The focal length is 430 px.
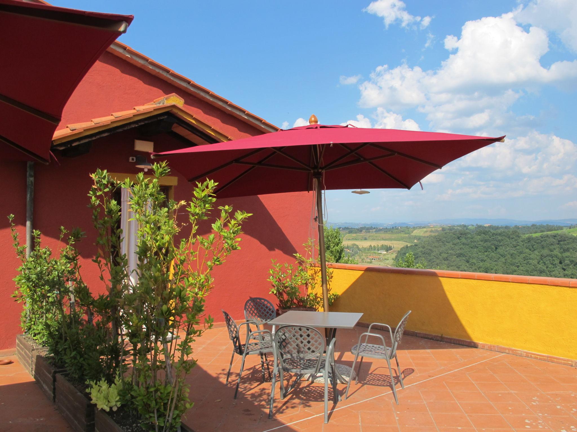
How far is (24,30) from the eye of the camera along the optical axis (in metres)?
1.81

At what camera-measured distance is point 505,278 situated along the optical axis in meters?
5.86

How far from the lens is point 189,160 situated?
444 centimetres

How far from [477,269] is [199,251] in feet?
35.9

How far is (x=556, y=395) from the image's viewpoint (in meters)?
4.25

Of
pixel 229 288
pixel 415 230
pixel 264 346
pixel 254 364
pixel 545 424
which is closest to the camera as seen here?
pixel 545 424

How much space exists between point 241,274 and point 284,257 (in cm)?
99

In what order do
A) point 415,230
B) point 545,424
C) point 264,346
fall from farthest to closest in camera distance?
1. point 415,230
2. point 264,346
3. point 545,424

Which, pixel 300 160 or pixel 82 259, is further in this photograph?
pixel 82 259

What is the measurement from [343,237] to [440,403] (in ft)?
57.8

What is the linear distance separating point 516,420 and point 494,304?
2.53 meters

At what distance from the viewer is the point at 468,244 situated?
1875 cm

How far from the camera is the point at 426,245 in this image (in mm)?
22703

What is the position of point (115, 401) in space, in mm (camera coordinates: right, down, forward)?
(-1168, 1256, 2912)

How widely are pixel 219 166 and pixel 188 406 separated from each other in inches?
106

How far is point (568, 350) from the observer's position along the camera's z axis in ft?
17.4

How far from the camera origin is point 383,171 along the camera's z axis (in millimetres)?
5309

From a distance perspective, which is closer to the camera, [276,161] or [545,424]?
[545,424]

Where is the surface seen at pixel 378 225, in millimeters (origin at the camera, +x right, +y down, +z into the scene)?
(14129, 1477, 67312)

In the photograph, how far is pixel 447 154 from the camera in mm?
4227

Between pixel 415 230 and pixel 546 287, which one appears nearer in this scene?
pixel 546 287

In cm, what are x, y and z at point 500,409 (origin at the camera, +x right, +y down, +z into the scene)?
(193, 176, 392)

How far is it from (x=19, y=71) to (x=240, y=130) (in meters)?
6.50
